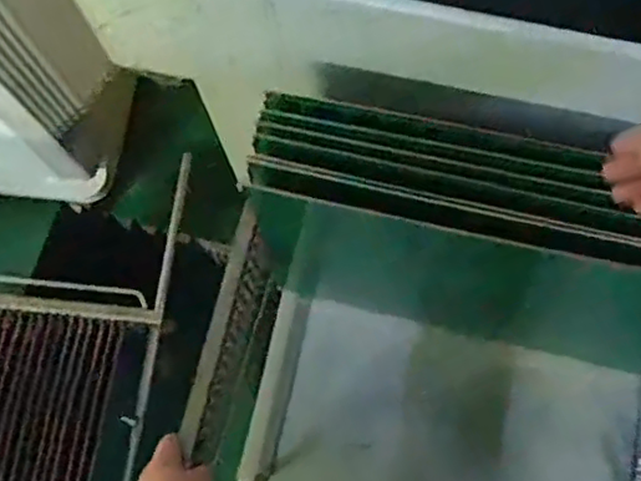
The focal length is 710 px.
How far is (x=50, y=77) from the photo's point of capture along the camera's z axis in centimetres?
124.7

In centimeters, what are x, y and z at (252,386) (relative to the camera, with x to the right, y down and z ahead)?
(-9.1, 20.0, 97.9)

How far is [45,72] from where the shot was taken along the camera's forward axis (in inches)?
48.66

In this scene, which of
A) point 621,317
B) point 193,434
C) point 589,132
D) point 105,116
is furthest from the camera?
point 105,116

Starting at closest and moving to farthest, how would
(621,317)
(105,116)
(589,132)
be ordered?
(589,132), (621,317), (105,116)

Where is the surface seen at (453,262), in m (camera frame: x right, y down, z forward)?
(0.192, 0.032, 1.013)

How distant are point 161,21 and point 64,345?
49.4 cm

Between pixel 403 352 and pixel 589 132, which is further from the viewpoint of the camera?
pixel 403 352

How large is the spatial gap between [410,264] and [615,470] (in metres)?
0.392

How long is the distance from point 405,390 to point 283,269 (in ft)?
0.788

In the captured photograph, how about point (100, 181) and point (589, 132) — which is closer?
point (589, 132)

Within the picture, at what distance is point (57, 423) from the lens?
38.00 inches

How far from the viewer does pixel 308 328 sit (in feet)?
3.302

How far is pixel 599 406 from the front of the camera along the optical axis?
3.084ft

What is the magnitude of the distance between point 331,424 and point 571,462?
32.5cm

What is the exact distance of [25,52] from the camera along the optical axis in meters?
1.159

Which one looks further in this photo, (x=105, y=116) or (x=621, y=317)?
(x=105, y=116)

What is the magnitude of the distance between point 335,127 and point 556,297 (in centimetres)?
48.4

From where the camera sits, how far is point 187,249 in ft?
4.166

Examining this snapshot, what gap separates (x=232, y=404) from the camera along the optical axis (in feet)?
3.171

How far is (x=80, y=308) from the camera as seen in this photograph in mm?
987

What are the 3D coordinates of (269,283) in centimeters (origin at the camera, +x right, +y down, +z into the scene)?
(-7.0, 6.1, 101.0)

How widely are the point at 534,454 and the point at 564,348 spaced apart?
0.502 feet
